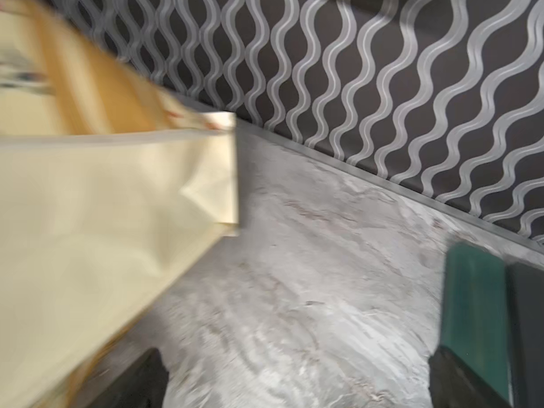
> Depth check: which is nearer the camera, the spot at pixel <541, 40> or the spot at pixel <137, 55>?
The spot at pixel <541, 40> is nearer.
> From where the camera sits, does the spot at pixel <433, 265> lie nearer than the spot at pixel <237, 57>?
yes
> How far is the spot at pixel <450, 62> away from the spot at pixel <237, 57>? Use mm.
roughly 321 mm
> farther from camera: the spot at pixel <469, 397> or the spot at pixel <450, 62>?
Looks like the spot at pixel <450, 62>.
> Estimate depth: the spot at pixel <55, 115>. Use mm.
Estimated at 198 mm.
